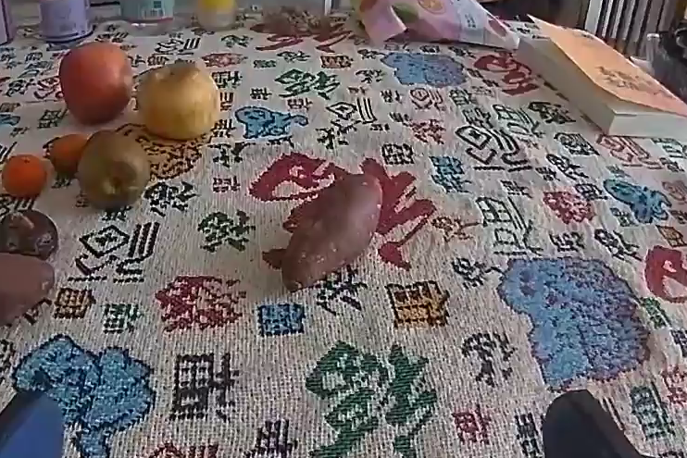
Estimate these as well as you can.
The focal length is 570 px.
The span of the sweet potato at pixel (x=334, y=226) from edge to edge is 4.2 cm.
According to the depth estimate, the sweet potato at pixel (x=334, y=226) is 31.1 cm from the camera.
